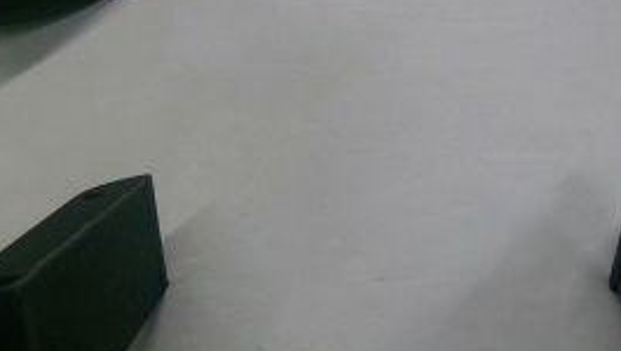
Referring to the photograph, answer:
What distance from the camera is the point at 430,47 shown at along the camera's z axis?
0.126m

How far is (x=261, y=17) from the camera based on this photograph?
0.436 ft

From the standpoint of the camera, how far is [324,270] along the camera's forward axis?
100 millimetres

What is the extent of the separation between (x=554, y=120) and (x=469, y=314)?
2.03 inches

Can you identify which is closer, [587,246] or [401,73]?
[587,246]

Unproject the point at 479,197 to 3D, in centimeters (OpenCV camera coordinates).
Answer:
(3.6, 0.5, 10.5)

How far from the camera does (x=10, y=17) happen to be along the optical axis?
12.9cm

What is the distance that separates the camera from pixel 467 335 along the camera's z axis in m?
0.092

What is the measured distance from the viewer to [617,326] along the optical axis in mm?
91

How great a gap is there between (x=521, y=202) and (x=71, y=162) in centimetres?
9.7

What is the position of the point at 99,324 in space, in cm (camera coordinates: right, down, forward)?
(-3.0, 2.1, 7.3)

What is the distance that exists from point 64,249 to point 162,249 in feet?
0.120

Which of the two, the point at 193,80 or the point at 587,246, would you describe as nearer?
the point at 587,246

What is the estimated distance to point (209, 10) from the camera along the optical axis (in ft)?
0.441

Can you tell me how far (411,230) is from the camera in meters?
0.103

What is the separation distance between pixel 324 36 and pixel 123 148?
0.054m

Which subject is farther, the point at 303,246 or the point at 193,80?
the point at 193,80

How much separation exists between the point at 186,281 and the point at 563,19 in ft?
0.368

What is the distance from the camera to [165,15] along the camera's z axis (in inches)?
5.29

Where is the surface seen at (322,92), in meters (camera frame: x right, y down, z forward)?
(0.003, -0.019, 0.121)
